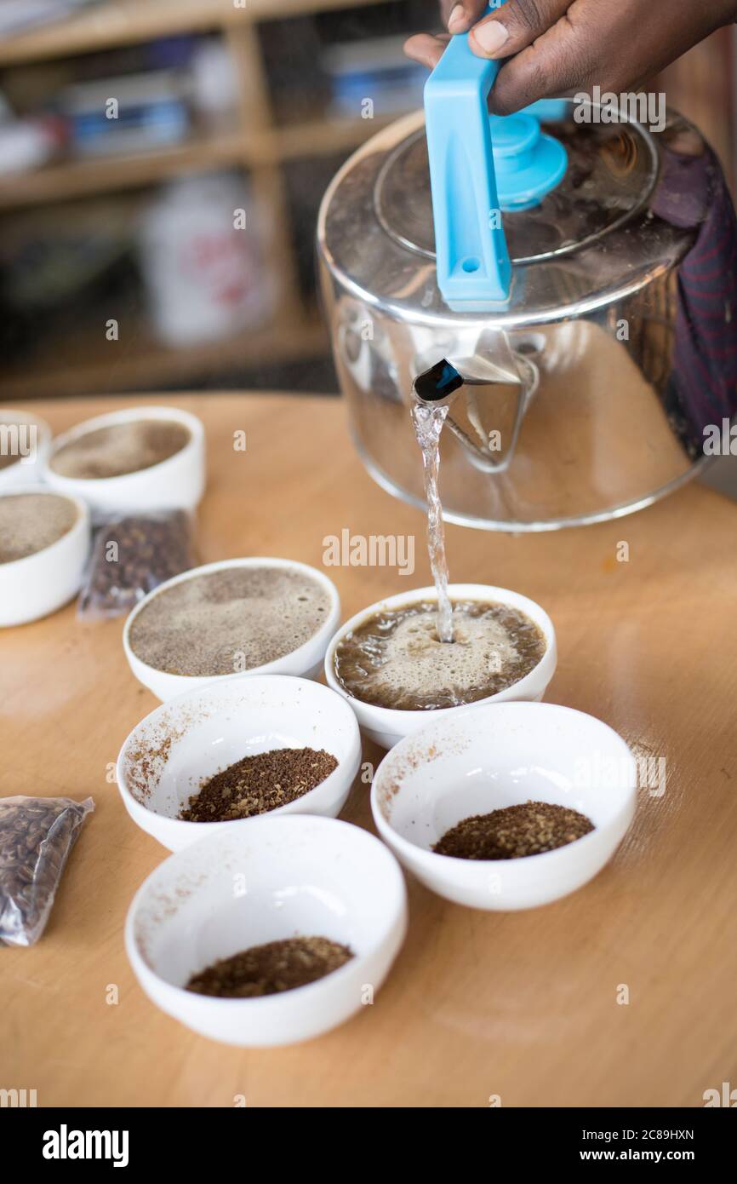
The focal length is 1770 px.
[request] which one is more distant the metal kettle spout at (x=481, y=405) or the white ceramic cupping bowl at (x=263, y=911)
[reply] The metal kettle spout.
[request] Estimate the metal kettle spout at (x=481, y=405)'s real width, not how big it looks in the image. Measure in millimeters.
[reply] About 44 mm.
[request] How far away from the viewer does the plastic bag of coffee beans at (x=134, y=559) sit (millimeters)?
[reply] About 852 mm.
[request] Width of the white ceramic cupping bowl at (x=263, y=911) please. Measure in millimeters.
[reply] About 103 mm.
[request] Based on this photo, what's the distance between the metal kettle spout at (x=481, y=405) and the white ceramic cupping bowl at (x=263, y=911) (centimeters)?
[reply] About 23.7 cm.
